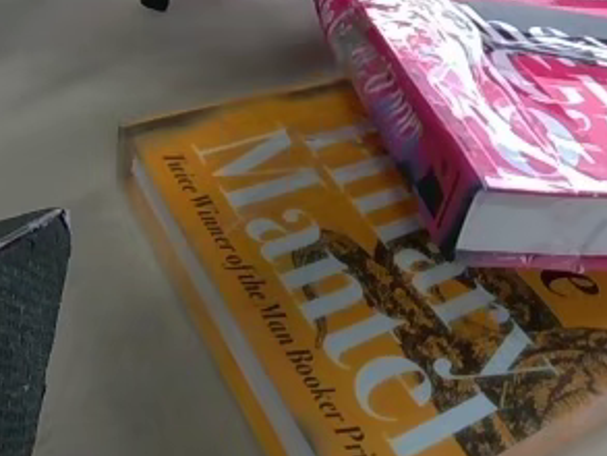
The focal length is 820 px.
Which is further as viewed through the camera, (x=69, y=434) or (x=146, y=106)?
(x=146, y=106)

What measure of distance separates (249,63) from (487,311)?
15.1 cm

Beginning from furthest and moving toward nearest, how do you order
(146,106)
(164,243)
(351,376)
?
(146,106) → (164,243) → (351,376)

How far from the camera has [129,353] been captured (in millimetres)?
239

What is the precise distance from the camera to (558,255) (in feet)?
0.79

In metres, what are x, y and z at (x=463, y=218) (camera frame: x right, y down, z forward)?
(0.043, -0.003, 0.225)

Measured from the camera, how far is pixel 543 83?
0.878 ft

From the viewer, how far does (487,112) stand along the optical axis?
0.803 feet

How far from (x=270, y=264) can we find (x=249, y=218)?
0.056ft

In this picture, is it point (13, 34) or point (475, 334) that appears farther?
point (13, 34)

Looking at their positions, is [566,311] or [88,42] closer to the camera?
[566,311]

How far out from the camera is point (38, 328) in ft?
0.30

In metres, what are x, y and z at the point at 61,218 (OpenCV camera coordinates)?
(-0.029, -0.001, 0.098)

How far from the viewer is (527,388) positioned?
0.23 meters

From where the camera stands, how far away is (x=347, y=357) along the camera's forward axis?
22.0 centimetres

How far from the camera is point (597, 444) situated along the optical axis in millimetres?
253

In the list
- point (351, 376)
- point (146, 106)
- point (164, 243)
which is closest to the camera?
point (351, 376)

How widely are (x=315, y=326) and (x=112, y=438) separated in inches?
2.42

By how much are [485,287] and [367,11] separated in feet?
0.33

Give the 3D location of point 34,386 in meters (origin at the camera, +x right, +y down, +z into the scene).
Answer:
(-0.029, 0.017, 0.090)

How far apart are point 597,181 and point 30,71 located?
0.20 meters

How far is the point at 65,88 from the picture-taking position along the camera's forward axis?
30.2cm

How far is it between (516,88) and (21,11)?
0.20m
